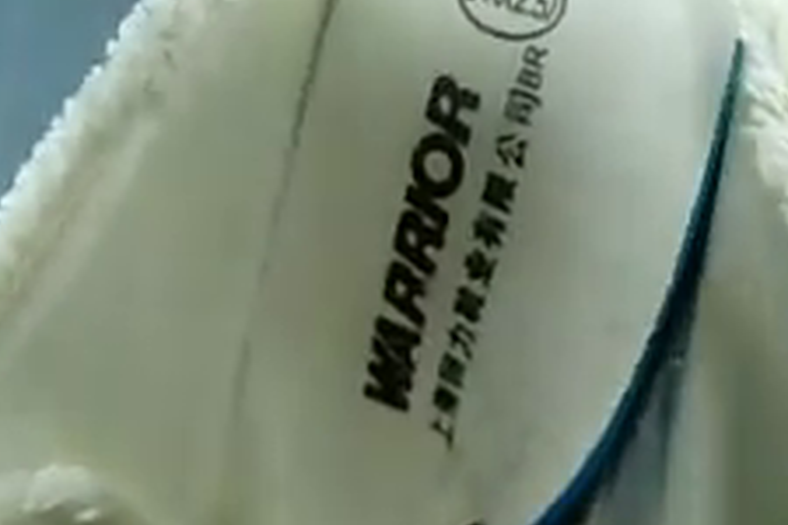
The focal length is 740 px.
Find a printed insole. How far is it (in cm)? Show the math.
Position in the image: (520, 92)
Edge pixels: (297, 149), (700, 242)
Span in pixels = sqrt((700 - 297)^2 + (242 - 149)^2) = 414 px
Physical span: about 5.5 cm
Distance = focal length * physical span / span in pixels = 740 * 5.5 / 414 = 9.8 cm
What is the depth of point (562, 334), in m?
0.096
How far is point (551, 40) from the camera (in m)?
0.092
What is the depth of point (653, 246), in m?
0.091
